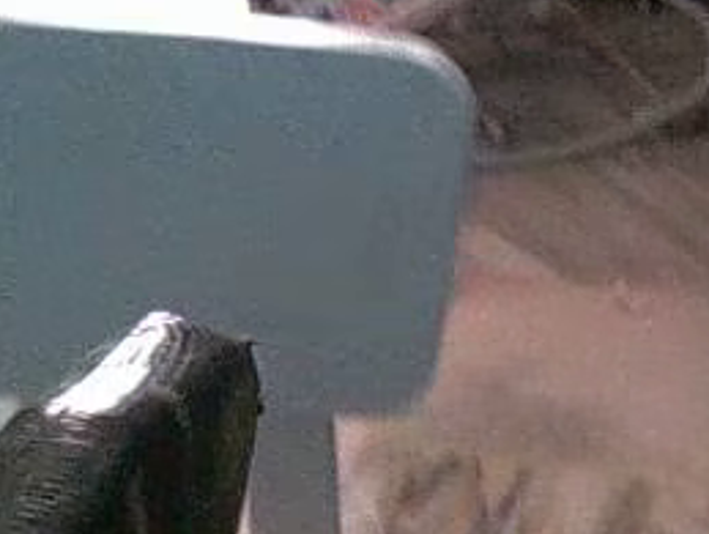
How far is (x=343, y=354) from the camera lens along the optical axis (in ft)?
1.674

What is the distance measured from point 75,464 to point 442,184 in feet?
1.308

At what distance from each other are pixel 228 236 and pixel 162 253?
3.2 cm

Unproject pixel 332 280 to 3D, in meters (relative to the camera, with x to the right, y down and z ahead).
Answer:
(-0.008, 0.006, 0.496)

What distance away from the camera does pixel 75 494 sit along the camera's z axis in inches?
2.81

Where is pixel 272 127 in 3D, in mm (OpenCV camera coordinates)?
(-32, -58, 473)

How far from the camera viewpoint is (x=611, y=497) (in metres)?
1.064

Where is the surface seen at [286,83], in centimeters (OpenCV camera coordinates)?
(-2.6, -7.5, 46.4)

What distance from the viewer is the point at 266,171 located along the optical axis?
48.2cm

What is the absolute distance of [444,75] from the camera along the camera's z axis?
1.478 feet

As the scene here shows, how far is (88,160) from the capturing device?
1.628 feet

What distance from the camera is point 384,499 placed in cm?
107.8

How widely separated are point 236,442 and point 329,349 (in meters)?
0.413

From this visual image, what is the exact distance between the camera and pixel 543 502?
106.5 centimetres

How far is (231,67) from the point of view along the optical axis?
46.7cm

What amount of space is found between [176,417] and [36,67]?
42.6 cm
